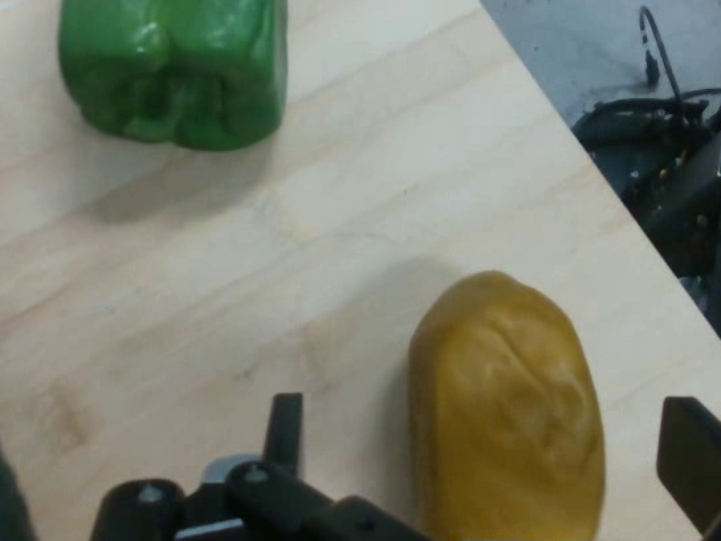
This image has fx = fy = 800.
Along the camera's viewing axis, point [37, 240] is 0.260 meters out.
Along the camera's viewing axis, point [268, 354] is 0.256 meters out.
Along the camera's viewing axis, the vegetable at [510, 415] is 0.204 meters out.
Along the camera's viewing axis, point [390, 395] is 0.256 meters out.
